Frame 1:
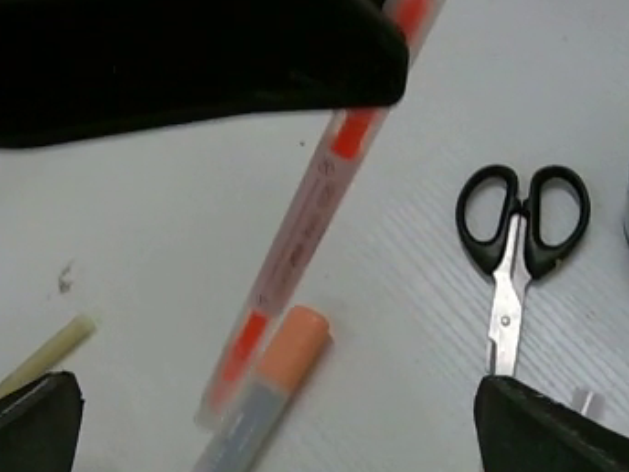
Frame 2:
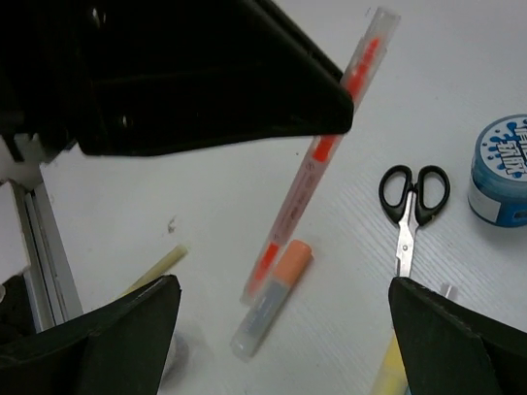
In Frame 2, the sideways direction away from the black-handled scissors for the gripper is left.
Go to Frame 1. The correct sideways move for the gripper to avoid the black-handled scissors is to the left.
